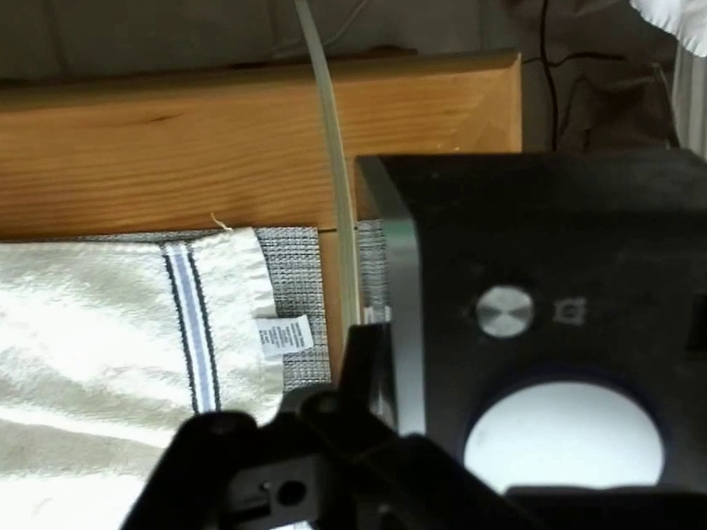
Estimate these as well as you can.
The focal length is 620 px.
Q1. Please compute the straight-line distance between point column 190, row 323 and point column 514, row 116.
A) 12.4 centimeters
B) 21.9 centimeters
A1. B

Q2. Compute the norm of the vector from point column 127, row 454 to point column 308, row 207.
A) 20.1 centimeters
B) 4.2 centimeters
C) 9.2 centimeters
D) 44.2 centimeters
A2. A

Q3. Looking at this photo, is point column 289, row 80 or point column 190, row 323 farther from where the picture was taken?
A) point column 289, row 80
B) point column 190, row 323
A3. B

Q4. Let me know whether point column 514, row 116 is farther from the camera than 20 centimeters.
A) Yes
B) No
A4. A

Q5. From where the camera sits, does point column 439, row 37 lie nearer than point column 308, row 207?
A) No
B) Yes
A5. A

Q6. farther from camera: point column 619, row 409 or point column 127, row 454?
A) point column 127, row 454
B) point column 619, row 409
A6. A

